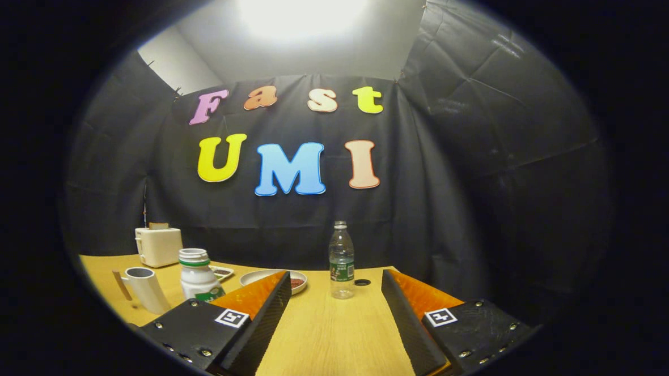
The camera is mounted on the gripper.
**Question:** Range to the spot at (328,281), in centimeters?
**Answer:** 49.6 cm

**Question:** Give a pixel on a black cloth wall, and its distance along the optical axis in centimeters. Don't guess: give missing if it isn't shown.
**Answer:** (426,215), 78.7 cm

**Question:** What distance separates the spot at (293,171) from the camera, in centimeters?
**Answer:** 85.8 cm

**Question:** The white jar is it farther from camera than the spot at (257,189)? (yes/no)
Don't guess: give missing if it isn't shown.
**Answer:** no

